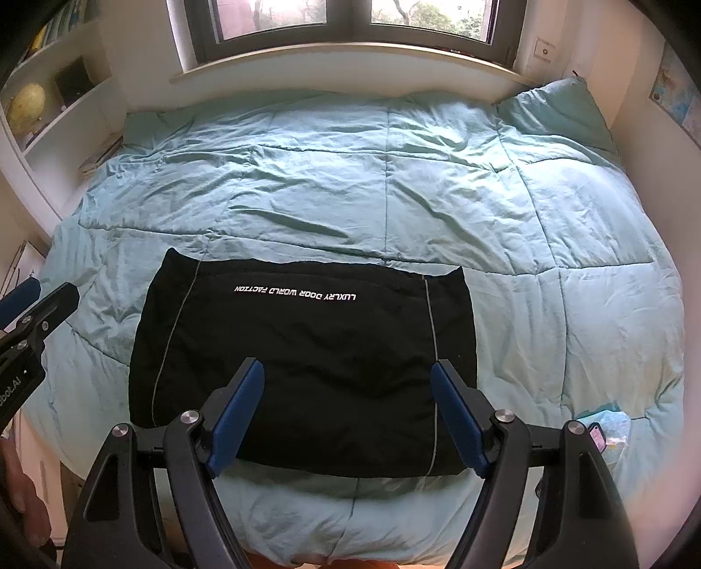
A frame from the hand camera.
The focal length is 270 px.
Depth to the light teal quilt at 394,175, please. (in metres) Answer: Depth: 0.589 metres.
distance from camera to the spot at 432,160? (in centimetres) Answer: 60.5 centimetres, roughly.
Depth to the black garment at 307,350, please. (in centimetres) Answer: Its depth is about 32.7 centimetres.
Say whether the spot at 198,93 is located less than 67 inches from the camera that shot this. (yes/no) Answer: Yes
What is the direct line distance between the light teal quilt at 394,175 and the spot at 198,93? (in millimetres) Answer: Roughly 852 millimetres in a straight line.
